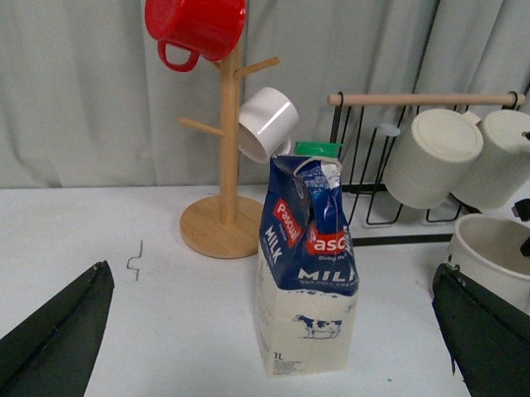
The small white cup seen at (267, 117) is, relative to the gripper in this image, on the right.
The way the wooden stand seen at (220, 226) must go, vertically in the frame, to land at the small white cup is up.
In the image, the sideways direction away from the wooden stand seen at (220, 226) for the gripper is right.
